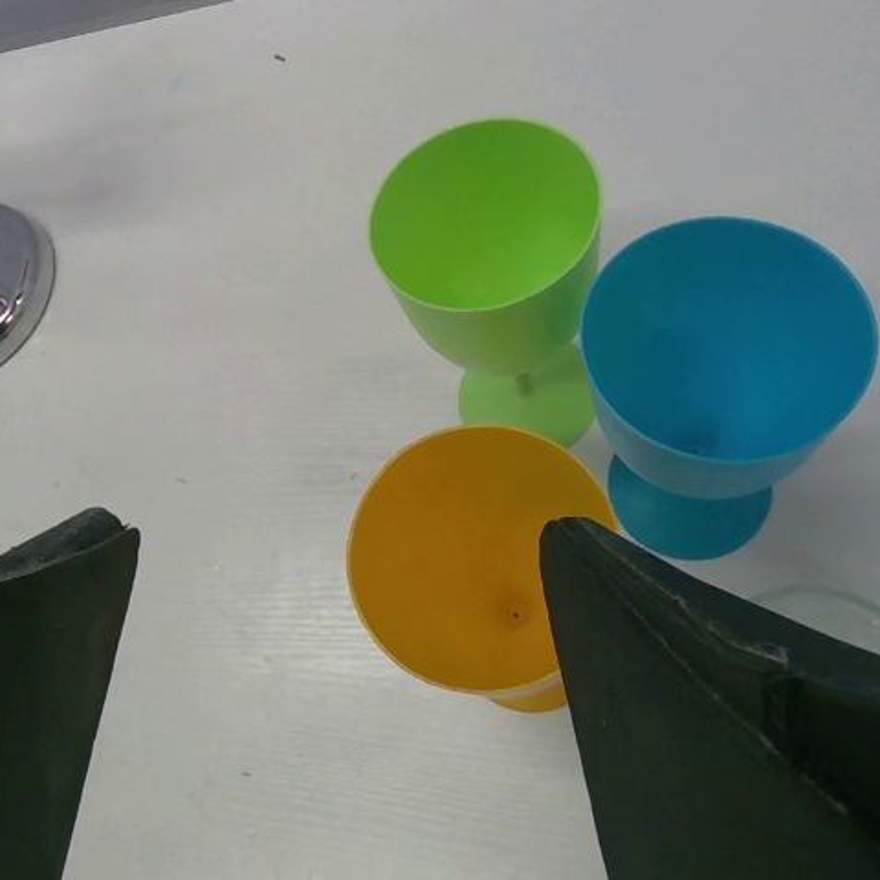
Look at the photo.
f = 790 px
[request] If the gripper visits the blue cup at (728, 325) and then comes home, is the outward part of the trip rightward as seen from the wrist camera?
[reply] yes
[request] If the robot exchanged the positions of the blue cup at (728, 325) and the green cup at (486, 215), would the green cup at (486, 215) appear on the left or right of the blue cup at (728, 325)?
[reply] right
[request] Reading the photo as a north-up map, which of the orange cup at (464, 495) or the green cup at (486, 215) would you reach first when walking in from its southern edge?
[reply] the orange cup
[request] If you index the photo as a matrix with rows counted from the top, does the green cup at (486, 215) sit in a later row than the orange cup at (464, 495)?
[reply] no
